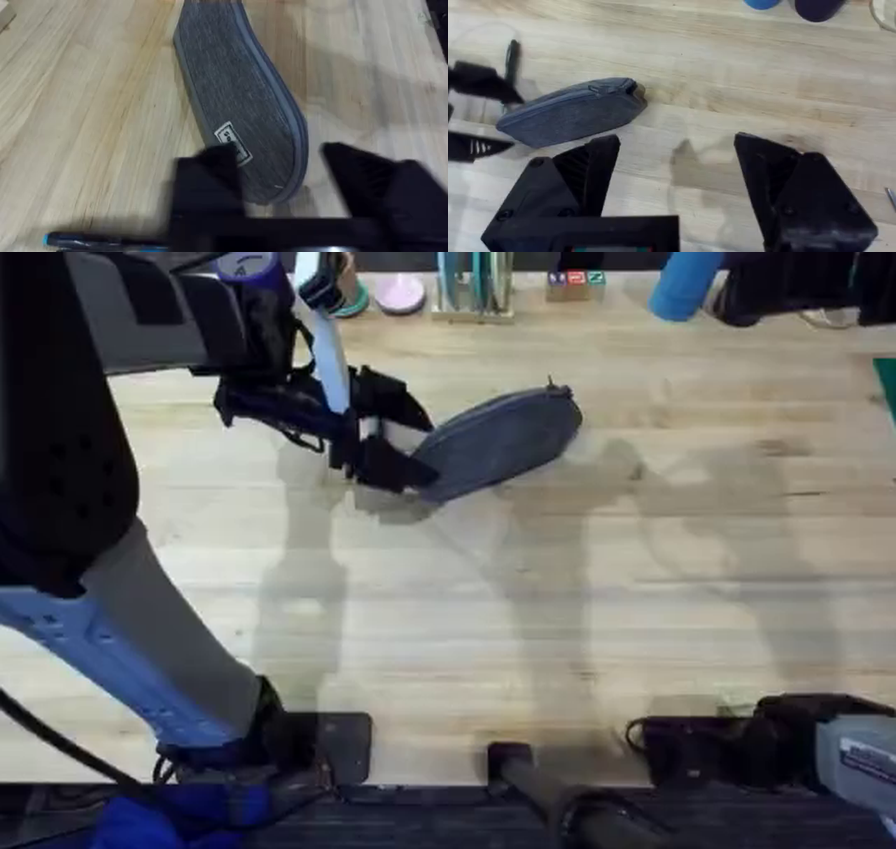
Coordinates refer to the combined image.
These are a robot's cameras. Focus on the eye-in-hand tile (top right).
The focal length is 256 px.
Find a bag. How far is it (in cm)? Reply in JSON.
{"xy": [574, 111], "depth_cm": 40.6}
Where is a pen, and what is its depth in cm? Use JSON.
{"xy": [512, 57], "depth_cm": 50.0}
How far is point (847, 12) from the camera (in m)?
0.455
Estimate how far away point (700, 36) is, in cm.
47.5
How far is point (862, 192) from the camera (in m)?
0.416
